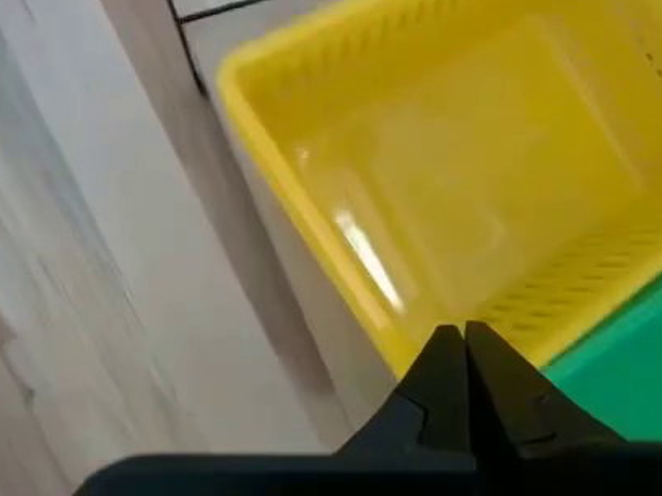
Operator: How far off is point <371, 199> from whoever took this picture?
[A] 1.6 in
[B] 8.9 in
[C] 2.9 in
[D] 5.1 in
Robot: [B] 8.9 in
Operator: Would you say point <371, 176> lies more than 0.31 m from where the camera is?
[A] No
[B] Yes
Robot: [A] No
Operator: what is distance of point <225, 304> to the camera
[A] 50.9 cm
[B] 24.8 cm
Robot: [B] 24.8 cm
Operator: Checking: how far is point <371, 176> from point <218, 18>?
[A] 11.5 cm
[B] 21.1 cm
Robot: [A] 11.5 cm
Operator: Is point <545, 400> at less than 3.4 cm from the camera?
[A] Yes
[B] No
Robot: [B] No
